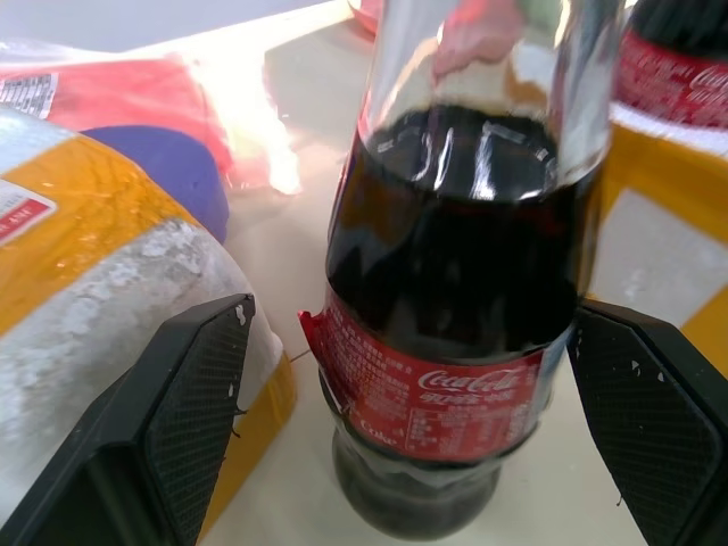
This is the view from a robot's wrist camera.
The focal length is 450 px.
A string stretched from the spot at (137, 282) to the spot at (108, 302) would measure 0.3 inches.
Measured point to point, the spot at (204, 344) and the spot at (92, 213) are 1.9 inches apart.
The depth of the spot at (688, 282) is 4.9 inches.
